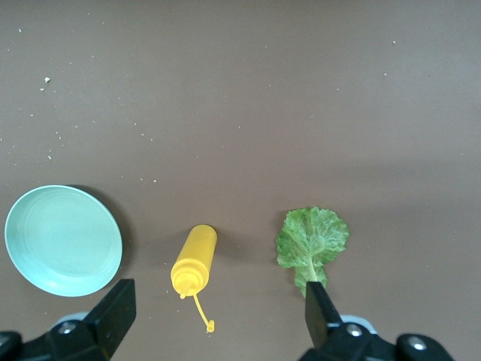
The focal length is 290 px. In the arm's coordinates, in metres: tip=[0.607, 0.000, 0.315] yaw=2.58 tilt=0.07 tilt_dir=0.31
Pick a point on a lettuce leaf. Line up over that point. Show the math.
Lettuce leaf: at (313, 236)
Spot straight below the gripper: (242, 185)
Gap right in the picture ≈ 0.112 m
Gap up in the picture ≈ -0.081 m
Picture right, in the arm's axes = (cos(yaw), sin(yaw)) = (cos(2.58), sin(2.58)) = (-0.846, 0.533)
Picture up, in the arm's axes = (-sin(yaw), cos(yaw)) = (-0.533, -0.846)
Move = gap right · picture right + gap up · picture up = 0.112 · (-0.846, 0.533) + (-0.081) · (-0.533, -0.846) = (-0.052, 0.128) m
New position = tip + move = (0.607, 0.000) + (-0.052, 0.128) = (0.555, 0.128) m
Length of the move = √((-0.052)² + 0.128²) = 0.138 m
Already lined up (within 0.02 m)? 0.138 ≥ 0.02, so no
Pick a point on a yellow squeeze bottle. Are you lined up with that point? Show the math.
Yellow squeeze bottle: at (189, 274)
Spot straight below the gripper: (242, 185)
Gap right in the picture ≈ -0.059 m
Gap up in the picture ≈ -0.081 m
Picture right, in the arm's axes = (cos(yaw), sin(yaw)) = (cos(2.58), sin(2.58)) = (-0.846, 0.533)
Picture up, in the arm's axes = (-sin(yaw), cos(yaw)) = (-0.533, -0.846)
Move = gap right · picture right + gap up · picture up = -0.059 · (-0.846, 0.533) + (-0.081) · (-0.533, -0.846) = (0.093, 0.037) m
New position = tip + move = (0.607, 0.000) + (0.093, 0.037) = (0.700, 0.037) m
Length of the move = √(0.093² + 0.037²) = 0.100 m
Lined up (within 0.02 m)? 0.100 ≥ 0.02, so no
